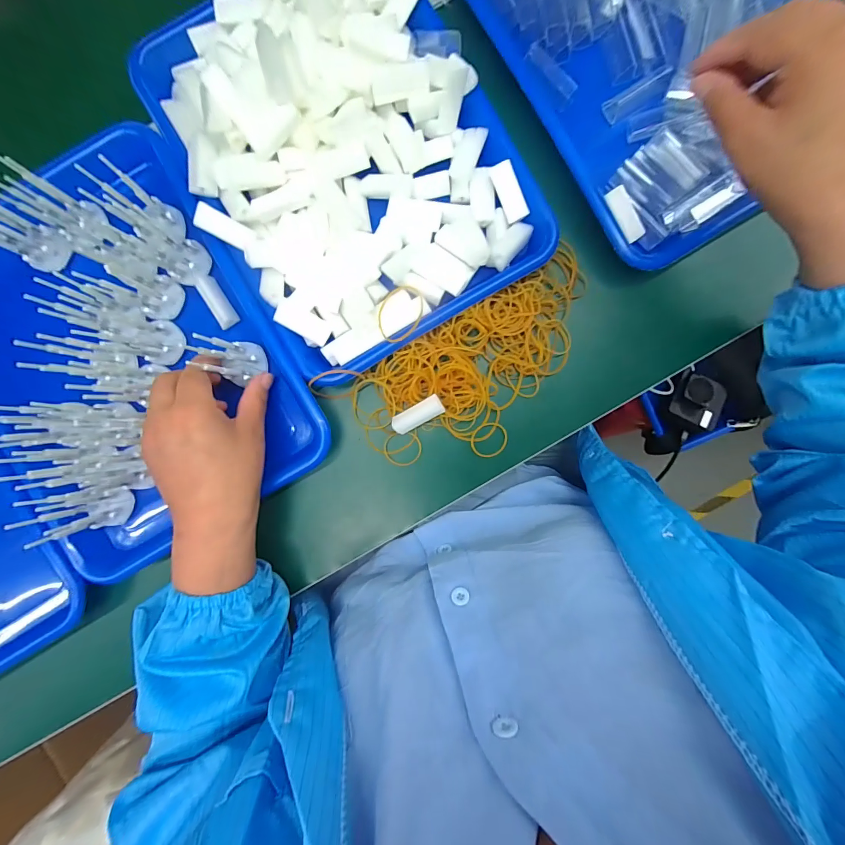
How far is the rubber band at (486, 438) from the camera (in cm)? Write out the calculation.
Edges: (469, 440), (508, 440)
Actual size ≈ 3.5 cm
Size in the image = 508 − 469 = 39 px
Focal length ≈ 370 px
Depth = focal length × actual size ÷ size in the image = 370 × 3.5 ÷ 39 = 33.2 cm
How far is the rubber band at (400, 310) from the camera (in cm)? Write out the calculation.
Edges: (378, 324), (422, 298)
Actual size ≈ 4.3 cm
Size in the image = √((422 − 378)² + (324 − 298)²) = 51 px
Depth = focal length × actual size ÷ size in the image = 370 × 4.3 ÷ 51 = 31.2 cm
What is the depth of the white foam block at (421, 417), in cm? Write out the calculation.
Edges: (392, 430), (441, 402)
Actual size ≈ 5.0 cm
Size in the image = √((441 − 392)² + (430 − 402)²) = 56 px
Depth = focal length × actual size ÷ size in the image = 370 × 5.0 ÷ 56 = 33.0 cm
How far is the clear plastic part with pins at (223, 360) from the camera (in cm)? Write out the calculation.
Edges: (187, 348), (267, 360)
Actual size ≈ 6.6 cm
Size in the image = √((267 − 187)² + (360 − 348)²) = 81 px
Depth = focal length × actual size ÷ size in the image = 370 × 6.6 ÷ 81 = 30.1 cm
